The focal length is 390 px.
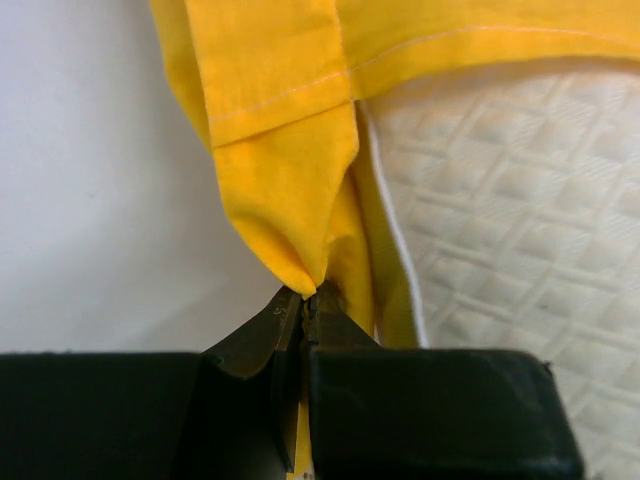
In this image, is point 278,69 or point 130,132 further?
point 130,132

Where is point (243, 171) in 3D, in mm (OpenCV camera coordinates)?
(-26, -24, 129)

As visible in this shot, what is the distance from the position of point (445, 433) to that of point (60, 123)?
240 mm

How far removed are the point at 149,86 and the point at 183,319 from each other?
0.13 m

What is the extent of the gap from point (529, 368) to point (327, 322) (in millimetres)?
68

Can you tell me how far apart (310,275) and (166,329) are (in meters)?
0.14

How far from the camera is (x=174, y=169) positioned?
216 millimetres

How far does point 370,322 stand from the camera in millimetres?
141

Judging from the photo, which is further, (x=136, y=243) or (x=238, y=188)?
(x=136, y=243)

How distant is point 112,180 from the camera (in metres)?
0.21

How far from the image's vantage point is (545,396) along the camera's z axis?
1.26 inches

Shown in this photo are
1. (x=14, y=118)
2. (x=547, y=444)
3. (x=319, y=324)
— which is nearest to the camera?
(x=547, y=444)

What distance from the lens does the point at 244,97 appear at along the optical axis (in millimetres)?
130

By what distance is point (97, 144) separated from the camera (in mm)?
207

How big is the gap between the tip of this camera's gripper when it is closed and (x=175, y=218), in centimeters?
10.8

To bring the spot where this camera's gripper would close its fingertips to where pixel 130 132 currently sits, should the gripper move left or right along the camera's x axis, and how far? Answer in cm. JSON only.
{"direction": "left", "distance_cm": 9.8}

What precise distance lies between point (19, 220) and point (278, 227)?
0.17 meters

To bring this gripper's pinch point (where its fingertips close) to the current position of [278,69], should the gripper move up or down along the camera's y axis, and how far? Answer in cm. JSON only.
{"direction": "up", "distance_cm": 7.6}

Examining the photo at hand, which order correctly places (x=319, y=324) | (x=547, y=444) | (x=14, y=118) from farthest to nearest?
(x=14, y=118), (x=319, y=324), (x=547, y=444)

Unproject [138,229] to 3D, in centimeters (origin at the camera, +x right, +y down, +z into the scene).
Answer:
(-10.3, -0.9, 21.6)

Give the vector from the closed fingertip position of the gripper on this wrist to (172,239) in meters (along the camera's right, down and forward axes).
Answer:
(-0.079, -0.020, 0.071)

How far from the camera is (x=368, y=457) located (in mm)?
29

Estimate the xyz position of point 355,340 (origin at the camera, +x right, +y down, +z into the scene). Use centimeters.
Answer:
(0.7, 2.1, 8.7)

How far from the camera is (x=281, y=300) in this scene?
118 millimetres

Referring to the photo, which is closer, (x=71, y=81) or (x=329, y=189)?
(x=329, y=189)

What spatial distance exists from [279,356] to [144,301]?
16.7 cm

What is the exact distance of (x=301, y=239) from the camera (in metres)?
0.12
